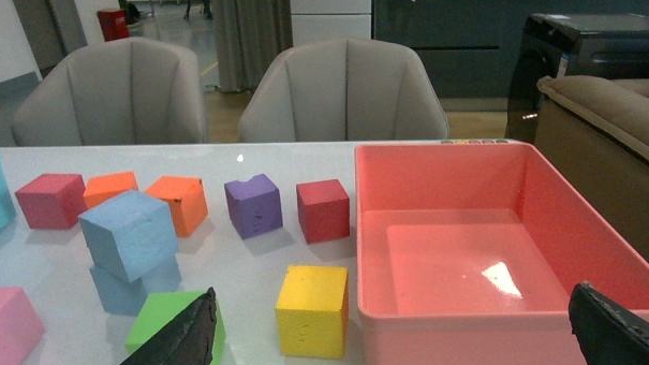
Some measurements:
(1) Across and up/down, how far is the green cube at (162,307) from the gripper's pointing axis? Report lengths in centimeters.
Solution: 16.7 cm left, 20.0 cm down
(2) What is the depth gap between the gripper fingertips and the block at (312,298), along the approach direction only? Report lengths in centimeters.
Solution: 21.7 cm
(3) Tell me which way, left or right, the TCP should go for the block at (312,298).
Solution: left
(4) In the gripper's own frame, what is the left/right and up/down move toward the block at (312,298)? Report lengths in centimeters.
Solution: 3.4 cm left, 20.1 cm down
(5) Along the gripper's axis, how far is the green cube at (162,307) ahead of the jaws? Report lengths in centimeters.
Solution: 20.4 cm
